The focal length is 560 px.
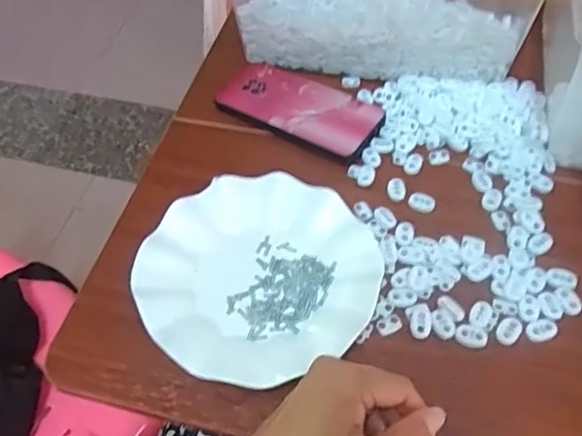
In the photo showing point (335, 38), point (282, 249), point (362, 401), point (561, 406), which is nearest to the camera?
point (362, 401)

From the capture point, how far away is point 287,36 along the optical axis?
578mm

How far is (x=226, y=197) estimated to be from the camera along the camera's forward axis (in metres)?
0.483

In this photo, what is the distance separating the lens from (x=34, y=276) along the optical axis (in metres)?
0.692

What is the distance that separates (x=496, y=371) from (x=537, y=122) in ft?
0.828

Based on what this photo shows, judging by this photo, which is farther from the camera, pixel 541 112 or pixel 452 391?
pixel 541 112

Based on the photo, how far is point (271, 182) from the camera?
487 mm

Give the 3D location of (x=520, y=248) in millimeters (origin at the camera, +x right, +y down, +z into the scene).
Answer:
(188, 25, 463)

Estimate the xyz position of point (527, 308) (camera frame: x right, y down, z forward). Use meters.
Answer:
(0.180, 0.069, 0.431)

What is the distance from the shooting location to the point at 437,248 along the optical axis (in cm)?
46.2

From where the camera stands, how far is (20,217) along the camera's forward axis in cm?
117.8

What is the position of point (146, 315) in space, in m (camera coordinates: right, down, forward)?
(-0.109, 0.074, 0.416)

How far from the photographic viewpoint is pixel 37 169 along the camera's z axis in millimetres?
1193

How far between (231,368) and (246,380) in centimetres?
1.4

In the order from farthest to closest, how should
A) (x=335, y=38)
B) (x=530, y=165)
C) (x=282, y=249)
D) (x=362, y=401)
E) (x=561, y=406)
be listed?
1. (x=335, y=38)
2. (x=530, y=165)
3. (x=282, y=249)
4. (x=561, y=406)
5. (x=362, y=401)

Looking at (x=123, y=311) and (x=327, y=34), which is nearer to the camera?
(x=123, y=311)

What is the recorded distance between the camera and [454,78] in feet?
1.864

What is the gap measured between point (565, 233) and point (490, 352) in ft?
0.447

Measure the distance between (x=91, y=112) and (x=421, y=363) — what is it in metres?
1.172

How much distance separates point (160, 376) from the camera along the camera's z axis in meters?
0.407

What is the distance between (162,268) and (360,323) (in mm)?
162

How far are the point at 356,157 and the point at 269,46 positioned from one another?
0.568 feet

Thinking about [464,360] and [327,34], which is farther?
[327,34]
